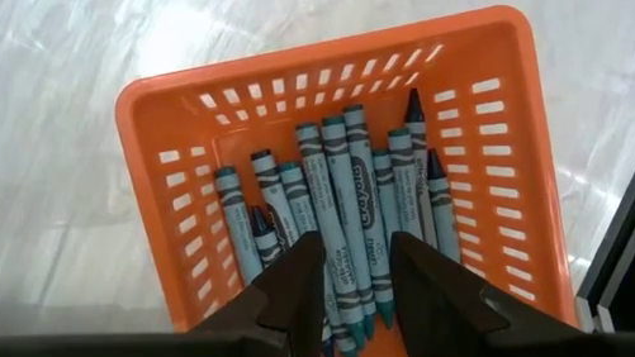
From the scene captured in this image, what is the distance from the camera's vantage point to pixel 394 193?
0.493ft

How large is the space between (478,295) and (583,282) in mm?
136

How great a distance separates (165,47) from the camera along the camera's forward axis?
14.8 centimetres

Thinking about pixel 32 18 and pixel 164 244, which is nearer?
pixel 164 244

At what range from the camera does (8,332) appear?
15.5 centimetres

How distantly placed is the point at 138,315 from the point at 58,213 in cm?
4.9

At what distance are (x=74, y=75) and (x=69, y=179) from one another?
0.124 feet

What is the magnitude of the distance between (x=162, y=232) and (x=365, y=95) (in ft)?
0.280

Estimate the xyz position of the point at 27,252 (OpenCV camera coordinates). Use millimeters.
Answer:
(-108, 28, 152)

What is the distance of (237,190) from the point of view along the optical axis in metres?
0.149

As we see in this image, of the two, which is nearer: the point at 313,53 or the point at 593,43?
the point at 313,53

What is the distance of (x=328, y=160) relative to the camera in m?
0.150

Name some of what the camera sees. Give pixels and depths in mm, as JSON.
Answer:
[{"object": "blue crayons", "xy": [347, 209], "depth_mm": 150}, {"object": "orange tray", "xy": [506, 152], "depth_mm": 123}]

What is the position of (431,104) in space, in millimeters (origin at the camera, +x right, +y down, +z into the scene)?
(41, -27, 149)

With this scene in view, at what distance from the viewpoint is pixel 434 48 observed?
0.375 feet

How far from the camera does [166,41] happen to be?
5.82 inches

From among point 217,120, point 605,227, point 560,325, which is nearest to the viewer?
point 560,325

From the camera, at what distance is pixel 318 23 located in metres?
0.153
